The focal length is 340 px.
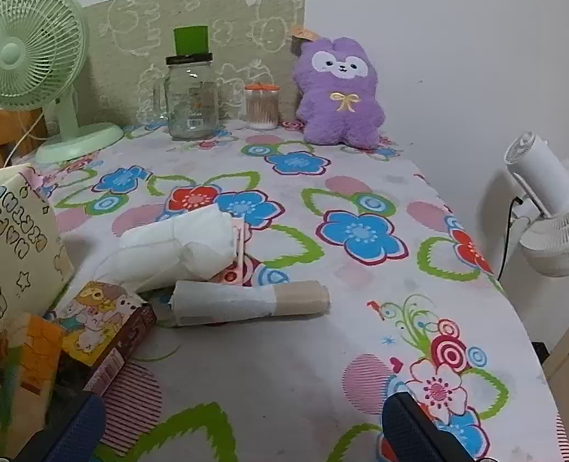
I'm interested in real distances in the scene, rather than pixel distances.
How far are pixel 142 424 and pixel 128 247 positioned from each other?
4.84 inches

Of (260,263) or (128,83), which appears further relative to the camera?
(128,83)

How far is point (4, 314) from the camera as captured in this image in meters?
0.141

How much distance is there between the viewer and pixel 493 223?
73.4cm

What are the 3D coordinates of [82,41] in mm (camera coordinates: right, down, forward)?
(-272, -295, 370)

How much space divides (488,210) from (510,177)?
0.100m

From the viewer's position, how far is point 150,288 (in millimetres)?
201

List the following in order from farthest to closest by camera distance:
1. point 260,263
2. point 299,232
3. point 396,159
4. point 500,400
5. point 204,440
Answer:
point 396,159 → point 299,232 → point 260,263 → point 500,400 → point 204,440

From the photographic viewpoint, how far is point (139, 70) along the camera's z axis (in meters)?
0.568

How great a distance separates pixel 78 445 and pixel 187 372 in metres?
0.096

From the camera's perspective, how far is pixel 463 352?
0.185 meters

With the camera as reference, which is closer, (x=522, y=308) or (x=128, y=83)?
(x=128, y=83)

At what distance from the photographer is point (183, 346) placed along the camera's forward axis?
0.178m

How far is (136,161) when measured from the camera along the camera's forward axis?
431mm

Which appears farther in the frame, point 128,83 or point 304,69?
point 128,83

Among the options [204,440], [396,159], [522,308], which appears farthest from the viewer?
[522,308]

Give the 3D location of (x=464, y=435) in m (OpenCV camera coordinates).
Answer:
(0.101, 0.101, 0.137)

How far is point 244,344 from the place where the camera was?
0.601 feet

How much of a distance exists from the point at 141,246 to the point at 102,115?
21.80 inches

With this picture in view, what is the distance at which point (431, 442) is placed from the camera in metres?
0.073

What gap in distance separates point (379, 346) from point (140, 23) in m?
0.659

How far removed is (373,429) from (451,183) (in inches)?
26.52

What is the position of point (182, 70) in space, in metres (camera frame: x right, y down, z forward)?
(-0.140, -0.246, 0.450)
